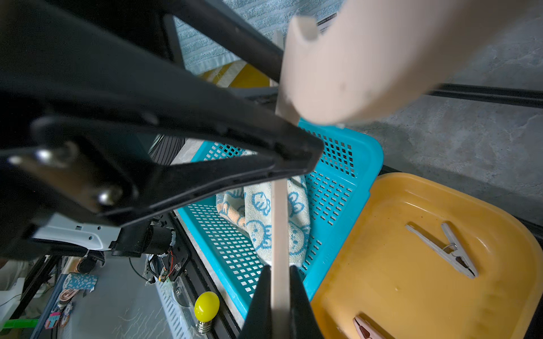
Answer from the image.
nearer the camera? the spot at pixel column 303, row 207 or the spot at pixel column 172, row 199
spot at pixel column 172, row 199
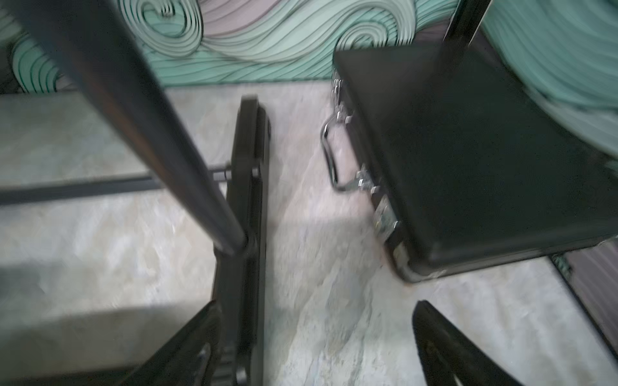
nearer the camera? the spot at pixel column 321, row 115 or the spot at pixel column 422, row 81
spot at pixel column 422, row 81
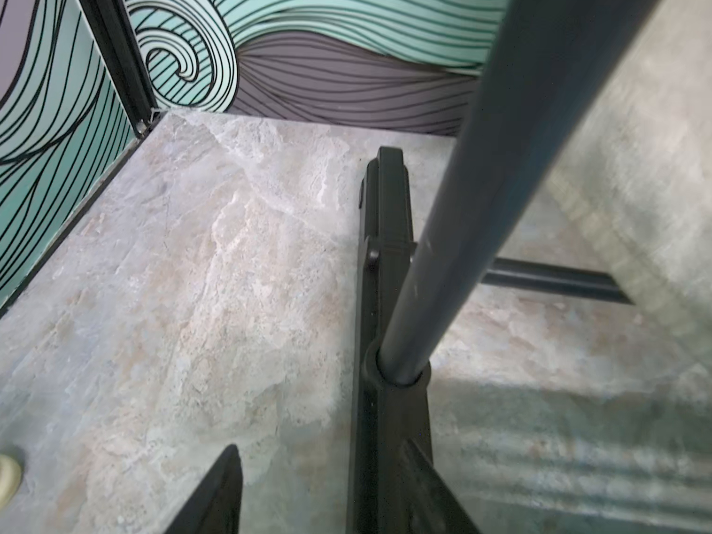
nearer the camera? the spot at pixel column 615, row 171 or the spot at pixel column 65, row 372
spot at pixel column 615, row 171
